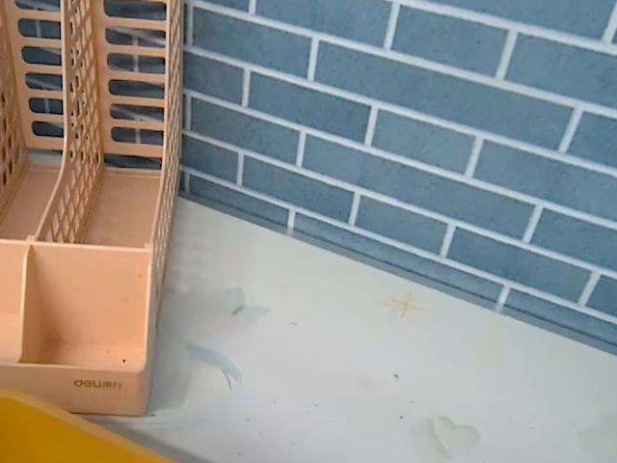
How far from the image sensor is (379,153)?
62.3 cm

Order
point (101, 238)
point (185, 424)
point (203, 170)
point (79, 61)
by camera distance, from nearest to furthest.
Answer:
point (185, 424) < point (79, 61) < point (101, 238) < point (203, 170)

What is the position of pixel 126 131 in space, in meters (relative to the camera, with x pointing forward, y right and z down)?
(0.693, -0.198, -0.098)

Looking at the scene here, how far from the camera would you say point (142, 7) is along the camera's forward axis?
2.042 ft

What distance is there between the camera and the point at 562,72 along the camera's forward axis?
20.96 inches

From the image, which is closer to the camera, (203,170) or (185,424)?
(185,424)

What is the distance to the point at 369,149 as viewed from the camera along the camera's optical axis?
2.046 feet

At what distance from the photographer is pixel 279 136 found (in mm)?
654

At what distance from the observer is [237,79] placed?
25.25 inches

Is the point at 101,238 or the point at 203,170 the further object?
the point at 203,170

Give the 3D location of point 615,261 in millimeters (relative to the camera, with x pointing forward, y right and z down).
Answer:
(582, 254, 27)

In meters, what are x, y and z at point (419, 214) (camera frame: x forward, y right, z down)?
(0.635, 0.101, -0.012)

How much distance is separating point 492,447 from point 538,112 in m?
0.248

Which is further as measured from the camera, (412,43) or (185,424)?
(412,43)

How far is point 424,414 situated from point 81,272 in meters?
0.279

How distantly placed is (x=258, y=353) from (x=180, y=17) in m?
0.304

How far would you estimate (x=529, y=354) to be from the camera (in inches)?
22.82

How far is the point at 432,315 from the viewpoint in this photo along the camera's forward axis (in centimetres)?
60.1

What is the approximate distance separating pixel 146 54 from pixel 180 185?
0.147 meters

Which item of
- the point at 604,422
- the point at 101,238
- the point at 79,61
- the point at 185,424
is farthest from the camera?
the point at 101,238

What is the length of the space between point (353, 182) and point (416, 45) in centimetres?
13.7

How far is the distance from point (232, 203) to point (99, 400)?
310 mm

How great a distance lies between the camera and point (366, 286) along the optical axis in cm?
61.8
